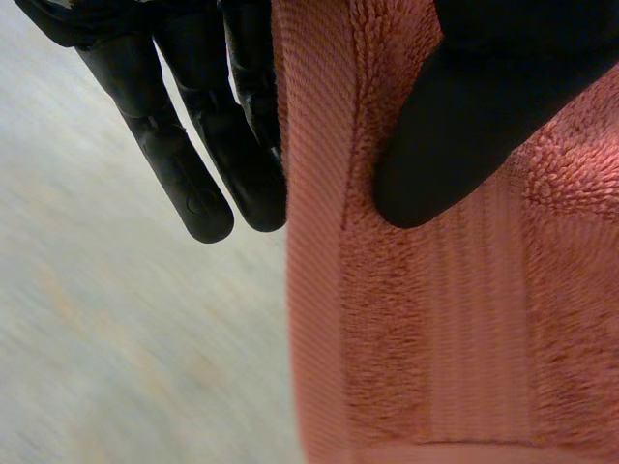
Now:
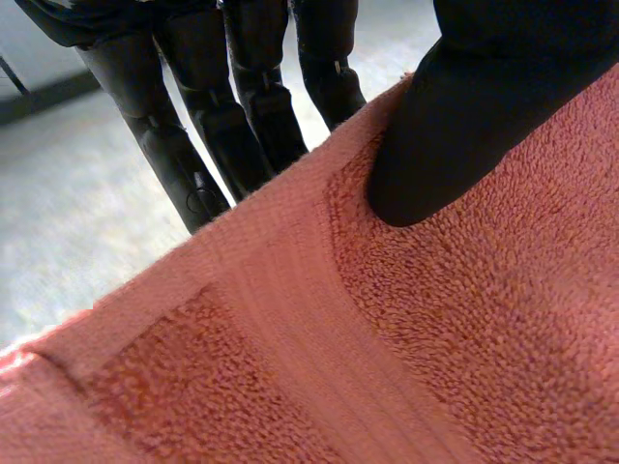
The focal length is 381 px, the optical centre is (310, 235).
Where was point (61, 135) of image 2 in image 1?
out of view
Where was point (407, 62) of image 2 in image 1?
out of view
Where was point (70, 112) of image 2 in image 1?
out of view
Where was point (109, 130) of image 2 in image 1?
out of view
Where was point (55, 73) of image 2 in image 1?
out of view
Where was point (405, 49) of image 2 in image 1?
out of view
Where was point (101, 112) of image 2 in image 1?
out of view
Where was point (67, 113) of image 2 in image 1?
out of view
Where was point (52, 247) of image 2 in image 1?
out of view
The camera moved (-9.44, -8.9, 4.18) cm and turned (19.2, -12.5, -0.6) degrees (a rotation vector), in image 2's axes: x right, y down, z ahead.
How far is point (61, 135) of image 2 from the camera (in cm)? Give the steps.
In image 1: out of view, so can't triangulate
Depth by eye ≈ 105.5 cm
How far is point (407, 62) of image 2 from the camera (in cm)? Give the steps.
In image 1: out of view, so can't triangulate
Depth by eye ≈ 107.2 cm
